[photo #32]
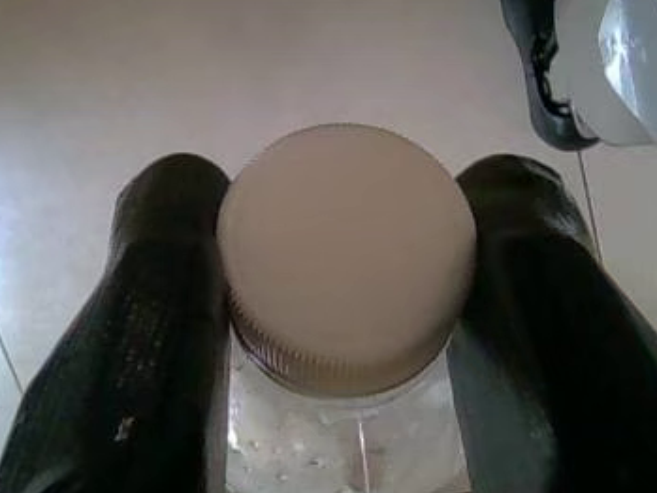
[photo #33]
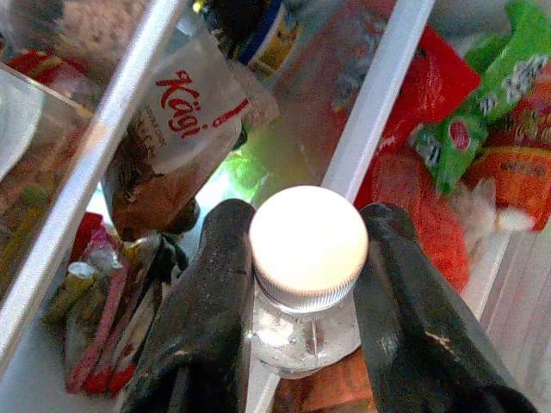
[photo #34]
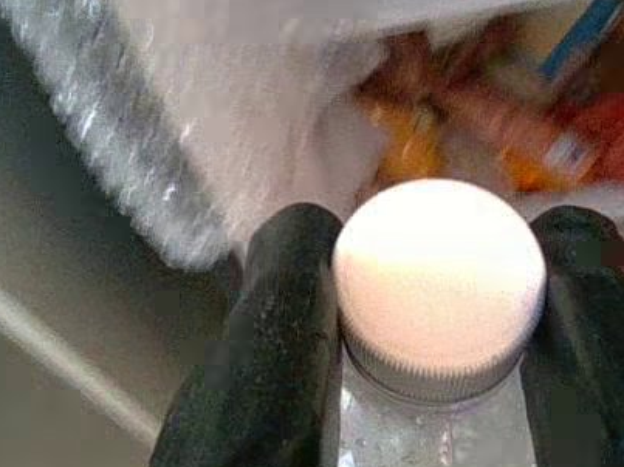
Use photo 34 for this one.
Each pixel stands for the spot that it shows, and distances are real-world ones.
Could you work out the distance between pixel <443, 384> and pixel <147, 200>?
18.3 cm
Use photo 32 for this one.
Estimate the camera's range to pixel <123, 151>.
67.6 cm
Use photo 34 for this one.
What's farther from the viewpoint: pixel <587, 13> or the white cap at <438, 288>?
Pixel <587, 13>
